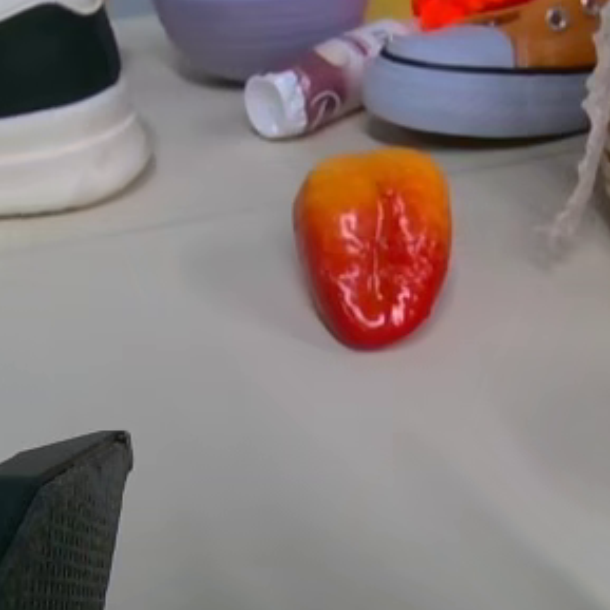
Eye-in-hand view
Planning a pinch grasp on the red fruit: how wide is it? Report lengths in centimetres. Tell me briefly.
The red fruit measures 4.7 centimeters across.

